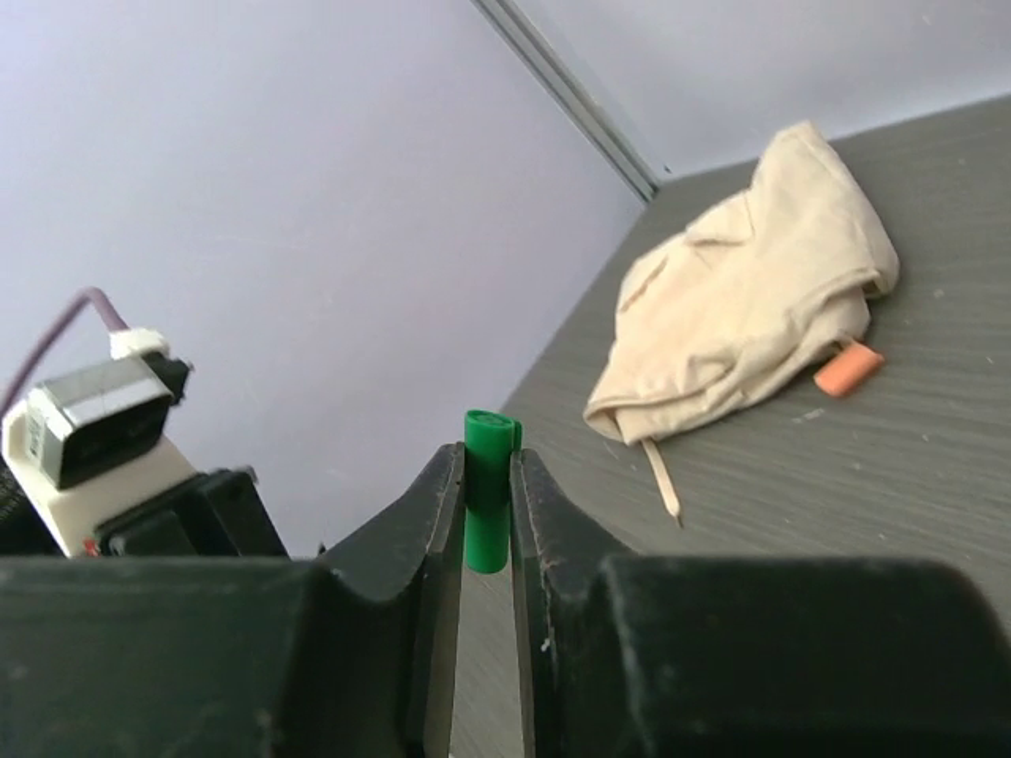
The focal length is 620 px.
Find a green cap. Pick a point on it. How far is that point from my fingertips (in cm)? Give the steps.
Where the fingertips would meet: pixel (487, 460), depth ≈ 14.9 cm
Green cap: pixel (493, 435), depth ≈ 13.7 cm
Forward = object depth − fingertip depth = 13.7 − 14.9 = -1.2 cm
Right of the fingertips ≈ 0.1 cm
Down from the fingertips ≈ -0.7 cm
Distance = √(forward² + right² + down²) = √((-1.2)² + 0.1² + (-0.7)²) = 1.4 cm
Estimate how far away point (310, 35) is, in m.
0.727
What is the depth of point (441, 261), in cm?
82.8
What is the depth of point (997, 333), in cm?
38.9
